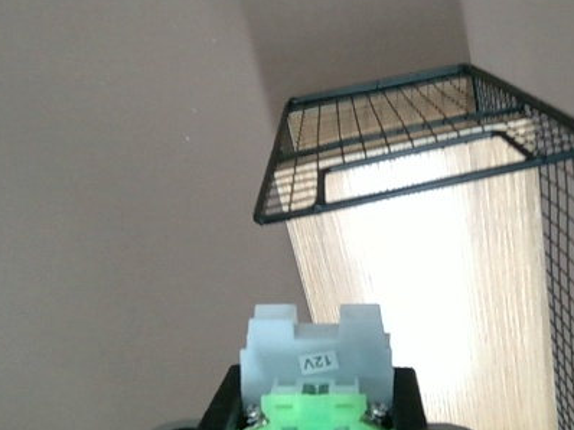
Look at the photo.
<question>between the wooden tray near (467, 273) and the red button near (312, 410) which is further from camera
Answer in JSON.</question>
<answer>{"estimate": "wooden tray"}</answer>
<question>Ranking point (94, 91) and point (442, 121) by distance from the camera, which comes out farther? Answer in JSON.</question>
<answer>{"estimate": "point (94, 91)"}</answer>
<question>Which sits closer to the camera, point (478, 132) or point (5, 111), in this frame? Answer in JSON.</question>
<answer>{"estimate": "point (478, 132)"}</answer>
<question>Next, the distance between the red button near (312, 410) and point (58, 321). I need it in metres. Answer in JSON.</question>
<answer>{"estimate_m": 0.487}</answer>
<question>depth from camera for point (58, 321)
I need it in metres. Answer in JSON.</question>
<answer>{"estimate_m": 0.564}</answer>
